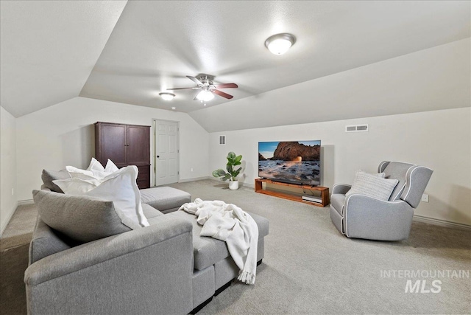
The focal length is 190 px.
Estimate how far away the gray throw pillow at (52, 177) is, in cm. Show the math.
Opposite edges: (41, 177), (69, 177)
Physical size ≈ 30.1 cm
Apparent size = 69 - 41 = 28 px
Distance from the camera = focal length × physical size / apparent size = 190 × 30.1 / 28 = 204.2 cm
